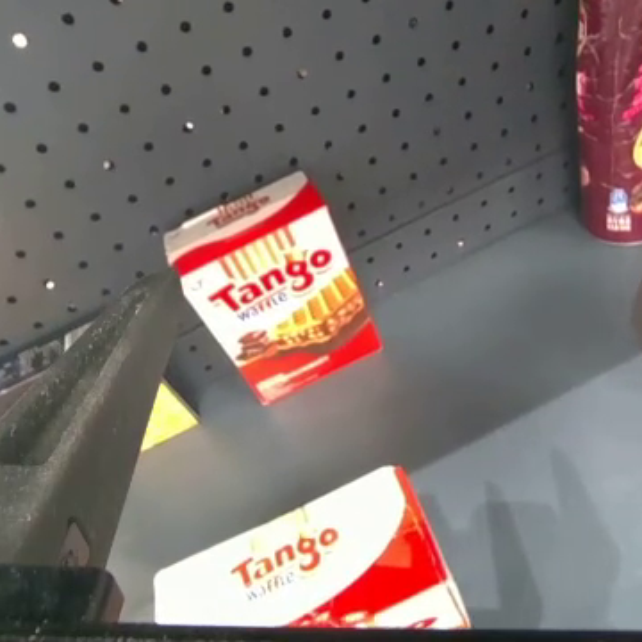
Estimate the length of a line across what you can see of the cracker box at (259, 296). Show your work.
Actual span ~ 9.3 cm
Edges: (206, 323), (344, 256)
Span in the image = sqrt((344 - 206)**2 + (323 - 256)**2) = 153 px
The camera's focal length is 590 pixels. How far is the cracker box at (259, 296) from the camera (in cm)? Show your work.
Distance from the camera = focal length * actual span / span in the image = 590 * 9.3 / 153 = 35.9 cm
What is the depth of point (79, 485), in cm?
8.0
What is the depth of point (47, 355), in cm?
35.9
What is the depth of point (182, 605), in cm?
18.9
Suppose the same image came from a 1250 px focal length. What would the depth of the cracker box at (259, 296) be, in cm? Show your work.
Distance from the camera = focal length * actual span / span in the image = 1250 * 9.3 / 153 = 76.0 cm
